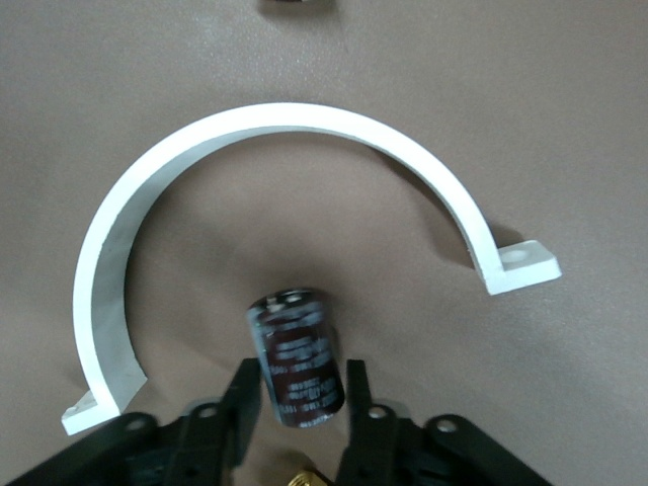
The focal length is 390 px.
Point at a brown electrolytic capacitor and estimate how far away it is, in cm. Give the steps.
Position in the image: (291, 331)
Endpoints: (279, 291), (317, 424)
Size in the image = sqrt((317 - 279)^2 + (424 - 291)^2) = 138 px
Physical size ≈ 5.2 cm
Depth = focal length * physical size / size in the image = 390 * 5.2 / 138 = 14.7 cm
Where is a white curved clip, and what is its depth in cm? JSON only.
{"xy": [513, 267], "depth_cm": 13.9}
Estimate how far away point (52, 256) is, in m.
0.163
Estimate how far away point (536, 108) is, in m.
0.145
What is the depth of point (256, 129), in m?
0.136
